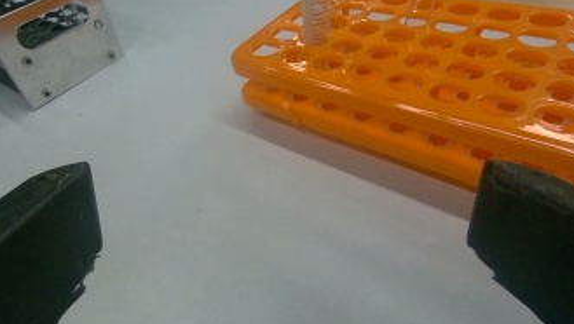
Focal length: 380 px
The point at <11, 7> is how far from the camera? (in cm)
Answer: 27.8
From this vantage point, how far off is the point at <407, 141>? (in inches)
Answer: 8.2
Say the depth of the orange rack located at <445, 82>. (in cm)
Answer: 19.9
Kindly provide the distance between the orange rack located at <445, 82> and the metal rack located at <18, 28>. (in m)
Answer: 0.303
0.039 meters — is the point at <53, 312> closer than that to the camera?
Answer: nope
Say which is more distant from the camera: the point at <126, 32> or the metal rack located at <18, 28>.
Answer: point at <126, 32>
